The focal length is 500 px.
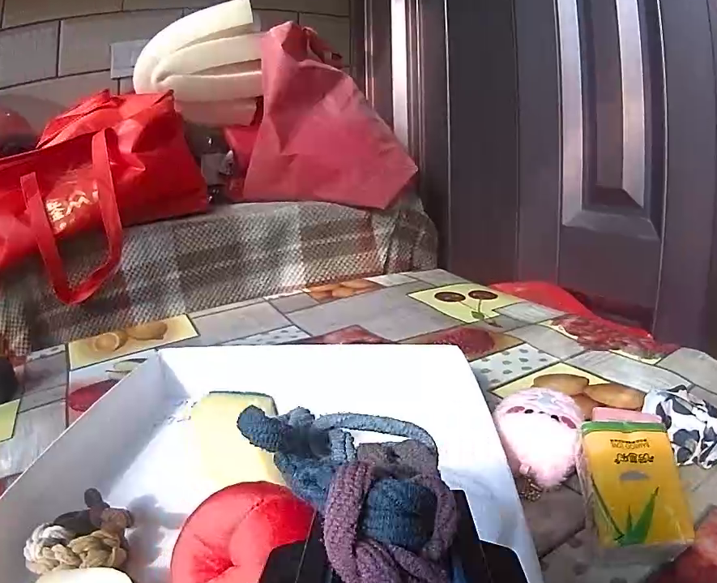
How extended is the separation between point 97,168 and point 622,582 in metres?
0.732

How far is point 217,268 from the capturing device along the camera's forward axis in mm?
757

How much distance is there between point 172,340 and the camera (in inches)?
21.63

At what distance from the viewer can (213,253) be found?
29.62 inches

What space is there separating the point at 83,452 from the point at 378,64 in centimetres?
95.9

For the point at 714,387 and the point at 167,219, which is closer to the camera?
the point at 714,387

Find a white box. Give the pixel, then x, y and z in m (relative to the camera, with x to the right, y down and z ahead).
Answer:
[121, 409], at (-0.173, 0.078, 0.326)

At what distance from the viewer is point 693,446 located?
0.253 metres

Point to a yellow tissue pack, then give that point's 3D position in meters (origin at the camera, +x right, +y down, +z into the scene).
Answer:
(635, 490), at (0.133, 0.090, 0.198)

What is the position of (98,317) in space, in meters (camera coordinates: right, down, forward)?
(-0.389, 0.023, 0.679)

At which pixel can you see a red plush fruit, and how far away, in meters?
[234, 546], 0.150 meters

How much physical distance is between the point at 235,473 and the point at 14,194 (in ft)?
1.989

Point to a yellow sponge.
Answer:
(226, 425)

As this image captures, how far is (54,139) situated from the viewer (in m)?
0.663

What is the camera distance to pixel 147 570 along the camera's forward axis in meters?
0.200

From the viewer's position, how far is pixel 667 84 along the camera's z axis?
651 millimetres

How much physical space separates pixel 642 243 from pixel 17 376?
925 millimetres

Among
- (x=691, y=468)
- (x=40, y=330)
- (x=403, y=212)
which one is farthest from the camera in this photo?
(x=403, y=212)

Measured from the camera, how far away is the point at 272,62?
0.747 meters

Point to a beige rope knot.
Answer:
[80, 542]

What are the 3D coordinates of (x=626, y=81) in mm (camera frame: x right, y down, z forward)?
(450, -390, 732)

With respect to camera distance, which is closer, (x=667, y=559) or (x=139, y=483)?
(x=667, y=559)
